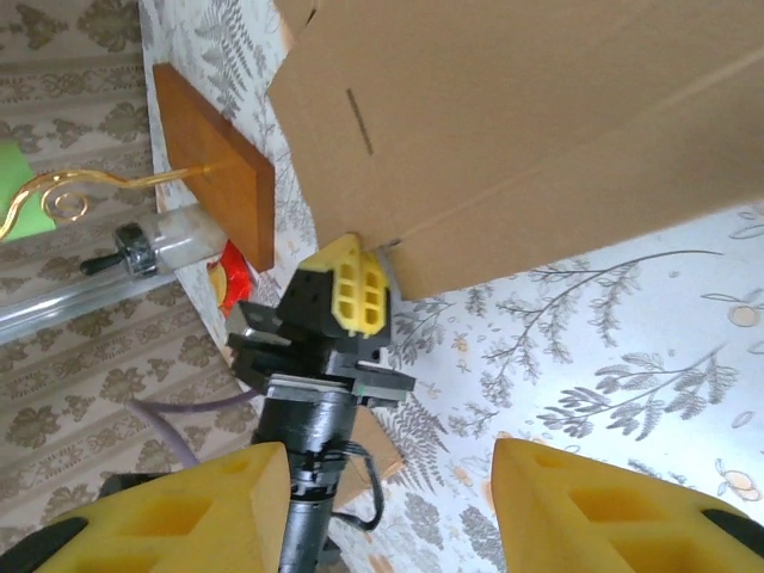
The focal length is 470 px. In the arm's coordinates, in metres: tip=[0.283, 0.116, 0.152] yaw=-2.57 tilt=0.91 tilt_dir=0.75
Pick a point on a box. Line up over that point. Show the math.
Box: at (537, 108)
Going straight down, the gripper lands at: (692, 249)
Gap right in the image ≈ -0.062 m
Gap up in the image ≈ 0.041 m
Image right, in the arm's axes = (cos(yaw), sin(yaw)) = (cos(-2.57), sin(-2.57)) = (-0.841, -0.541)
Image up, in the arm's axes = (-sin(yaw), cos(yaw)) = (0.541, -0.841)
Move = gap right · image right + gap up · image up = -0.062 · (-0.841, -0.541) + 0.041 · (0.541, -0.841) = (0.074, -0.001) m
Target = tip + move = (0.283, 0.116) + (0.074, -0.001) = (0.357, 0.115) m
Length of the move = √(0.074² + (-0.001)²) = 0.074 m
Lined up already (within 0.02 m)? 0.074 ≥ 0.02, so no
